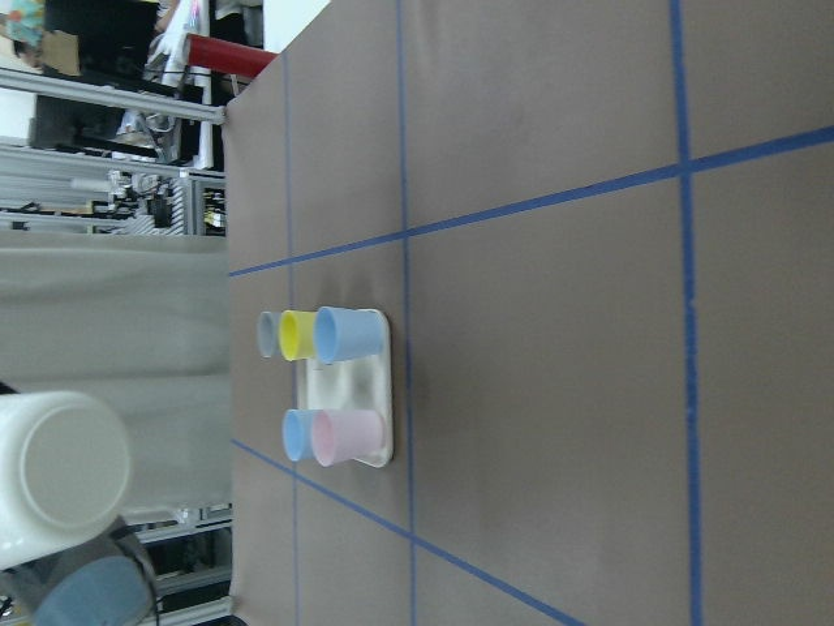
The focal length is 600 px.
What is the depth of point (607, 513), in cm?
52.3
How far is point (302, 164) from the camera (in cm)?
107.5
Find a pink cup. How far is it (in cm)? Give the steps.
Pixel: (345, 436)
Edge pixels: (312, 438), (383, 438)
Apparent size = 383 - 312 = 71 px
Real size ≈ 10.0 cm
Depth = focal length · real size / apparent size = 600 · 10.0 / 71 = 84.5 cm
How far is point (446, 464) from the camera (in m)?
0.721
